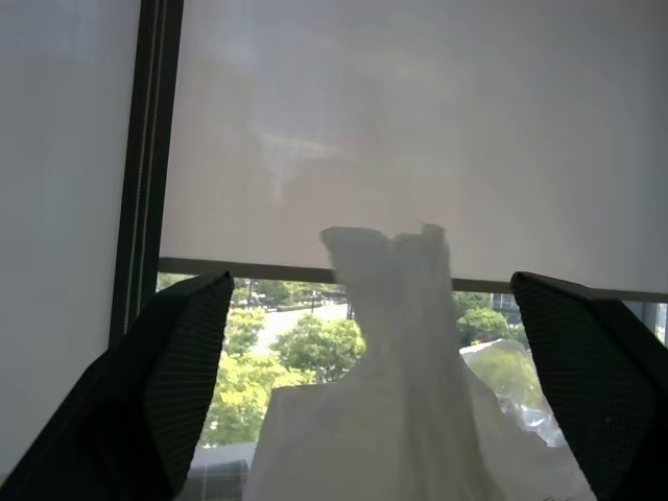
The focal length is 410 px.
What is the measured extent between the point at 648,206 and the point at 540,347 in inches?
38.43

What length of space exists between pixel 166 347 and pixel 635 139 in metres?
1.026

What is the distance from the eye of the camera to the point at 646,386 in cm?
6.1

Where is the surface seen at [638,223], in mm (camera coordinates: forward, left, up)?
(840, -625, 59)

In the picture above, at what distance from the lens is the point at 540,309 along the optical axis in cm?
9.3

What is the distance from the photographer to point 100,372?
0.206ft

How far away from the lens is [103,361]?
0.210 feet

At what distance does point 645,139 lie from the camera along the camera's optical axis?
2.747 ft

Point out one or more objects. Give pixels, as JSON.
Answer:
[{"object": "bag handle", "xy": [402, 313]}]

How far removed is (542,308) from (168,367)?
0.255ft

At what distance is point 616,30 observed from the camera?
79.6 cm

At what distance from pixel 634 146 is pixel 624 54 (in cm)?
18.1

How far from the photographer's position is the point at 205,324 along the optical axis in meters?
0.085

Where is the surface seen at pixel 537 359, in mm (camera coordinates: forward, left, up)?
(94, -47, -25)

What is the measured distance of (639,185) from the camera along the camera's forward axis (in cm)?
83.8

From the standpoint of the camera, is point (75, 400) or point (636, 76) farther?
point (636, 76)

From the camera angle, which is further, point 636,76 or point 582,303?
point 636,76
